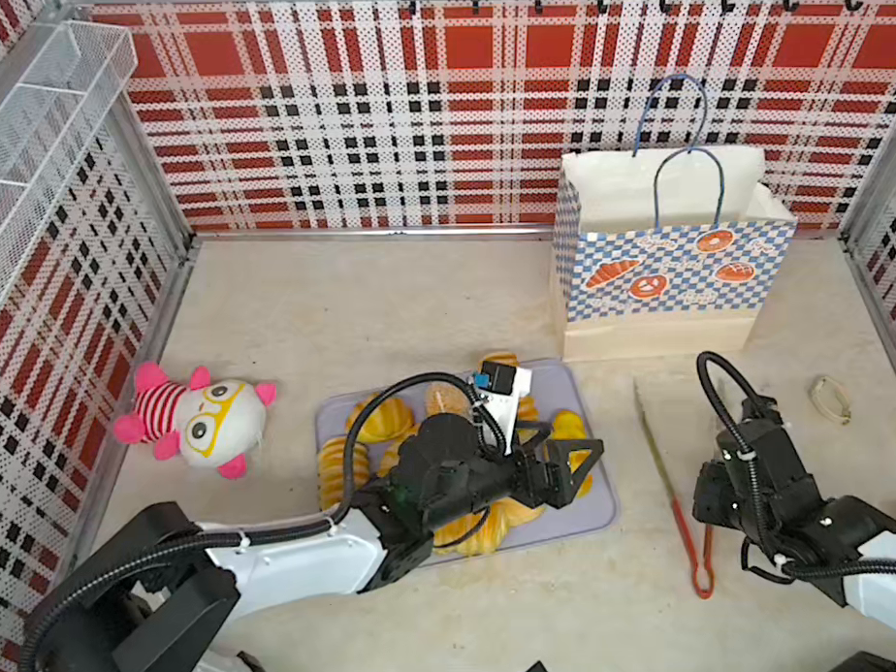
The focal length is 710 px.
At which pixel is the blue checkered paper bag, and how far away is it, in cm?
(667, 242), 88.8 cm
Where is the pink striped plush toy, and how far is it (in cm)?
(204, 420), 91.7 cm
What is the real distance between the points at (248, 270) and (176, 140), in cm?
23.8
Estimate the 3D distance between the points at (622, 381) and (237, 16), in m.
0.734
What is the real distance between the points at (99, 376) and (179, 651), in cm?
70.7
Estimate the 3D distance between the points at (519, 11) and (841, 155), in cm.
58.6
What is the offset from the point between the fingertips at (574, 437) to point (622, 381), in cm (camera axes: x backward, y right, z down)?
-22.0, 9.5, -3.9
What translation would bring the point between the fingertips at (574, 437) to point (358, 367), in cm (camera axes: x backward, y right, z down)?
-26.9, -29.3, -5.5
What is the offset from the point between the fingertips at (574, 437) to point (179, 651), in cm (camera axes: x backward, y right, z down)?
36.4, -28.6, 6.1
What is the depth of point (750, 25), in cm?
98.4
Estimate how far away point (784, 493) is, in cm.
64.7
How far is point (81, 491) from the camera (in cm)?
98.1
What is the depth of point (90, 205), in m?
1.018
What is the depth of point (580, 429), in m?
0.972
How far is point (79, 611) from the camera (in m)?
0.454
